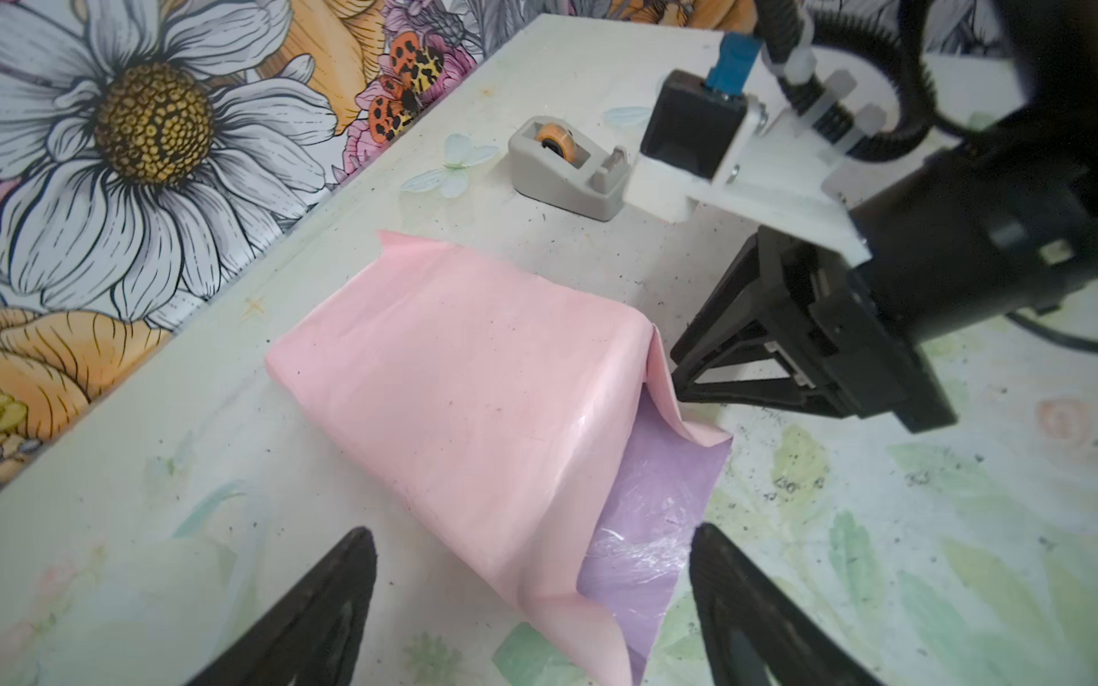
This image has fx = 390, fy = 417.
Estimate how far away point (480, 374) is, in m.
0.211
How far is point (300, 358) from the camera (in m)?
0.240
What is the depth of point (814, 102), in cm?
13.6
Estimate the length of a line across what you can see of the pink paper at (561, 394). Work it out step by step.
True size ≈ 14.4 cm
Edges: (434, 533), (638, 311)
Size in pixels = √((638 - 434)² + (533 - 311)²) = 301 px
